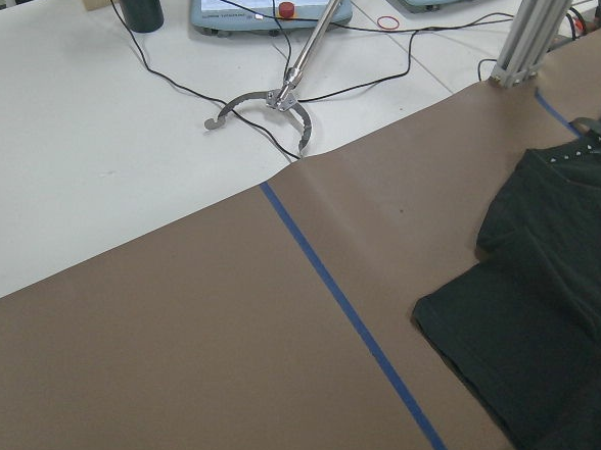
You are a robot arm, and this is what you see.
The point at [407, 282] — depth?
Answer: 50.0 centimetres
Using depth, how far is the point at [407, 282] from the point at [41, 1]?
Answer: 89.7 centimetres
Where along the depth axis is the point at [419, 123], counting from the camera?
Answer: 62.2 centimetres
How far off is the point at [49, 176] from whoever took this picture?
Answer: 69.1 centimetres
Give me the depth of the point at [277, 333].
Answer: 46.8 centimetres
